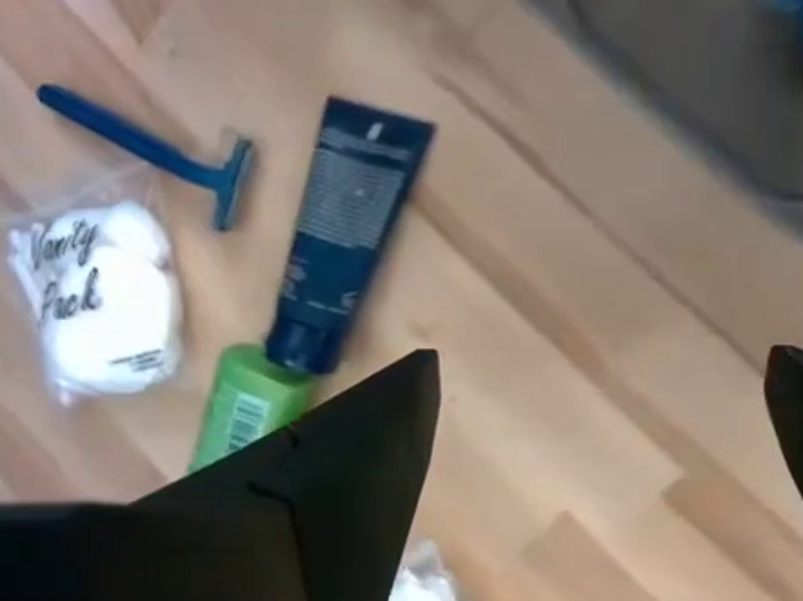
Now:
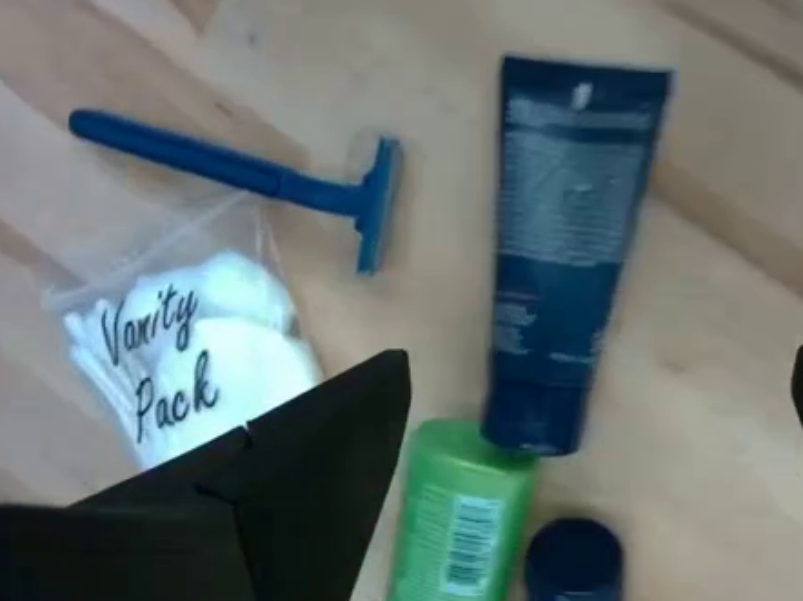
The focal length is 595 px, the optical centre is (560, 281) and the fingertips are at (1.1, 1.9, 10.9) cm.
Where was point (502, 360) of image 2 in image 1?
[283, 303]
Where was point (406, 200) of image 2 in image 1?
[255, 184]
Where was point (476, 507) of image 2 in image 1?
[252, 404]
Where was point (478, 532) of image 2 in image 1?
[251, 422]
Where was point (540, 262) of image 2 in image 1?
[318, 239]
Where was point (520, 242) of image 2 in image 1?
[310, 224]
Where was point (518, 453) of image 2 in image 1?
[289, 370]
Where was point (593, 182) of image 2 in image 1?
[365, 191]
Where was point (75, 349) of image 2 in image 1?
[12, 256]
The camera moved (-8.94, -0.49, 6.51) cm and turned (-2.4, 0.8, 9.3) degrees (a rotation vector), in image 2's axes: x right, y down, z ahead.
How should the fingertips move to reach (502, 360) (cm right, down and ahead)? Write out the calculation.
Match in image 1: (283, 303)
Lens distortion: small
Corrected for the turn = (283, 303) rotated by (2.4, -0.8, -9.3) degrees = (279, 324)
Disparity in x = 279 - 502 = -223 px
Pixels from centre = 279 - 560 = -281 px
Depth = (focal length * move right - pixels from centre * move ahead) / disparity = (595 * (-8.94) - (-281) * 6.51) / (-223) = (-5319.3 - (-1829.31)) / (-223) = -3489.99 / (-223) = 15.7 cm
Right of the camera = (x - centre x) * depth / focal length = (502 - 560) * 15.7 / 595 = -1.5 cm
Down from the camera = (y - centre y) * depth / focal length = (360 - 281) * 15.7 / 595 = 2.1 cm
Offset = (right, down, depth) - fingertips = (-1.5, 2.1, 15.7) - (1.1, 1.9, 10.9) = (-2.6, 0.2, 4.8) cm
If I closed now, would that point be between the fingertips? no
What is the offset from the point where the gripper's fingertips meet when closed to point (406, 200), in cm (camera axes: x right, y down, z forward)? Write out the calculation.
Match in image 1: (255, 184)
Lens distortion: small
Corrected for the turn = (255, 184) rotated by (2.4, -0.8, -9.3) degrees = (229, 210)
Disparity in x = 229 - 406 = -177 px
Pixels from centre = 229 - 560 = -331 px
Depth = (focal length * move right - pixels from centre * move ahead) / disparity = (595 * (-8.94) - (-331) * 6.51) / (-177) = (-5319.3 - (-2154.81)) / (-177) = -3164.49 / (-177) = 17.9 cm
Right of the camera = (x - centre x) * depth / focal length = (406 - 560) * 17.9 / 595 = -4.6 cm
Down from the camera = (y - centre y) * depth / focal length = (200 - 281) * 17.9 / 595 = -2.4 cm
Offset = (right, down, depth) - fingertips = (-4.6, -2.4, 17.9) - (1.1, 1.9, 10.9) = (-5.7, -4.3, 7.0) cm
If I closed now, would that point be between the fingertips? no
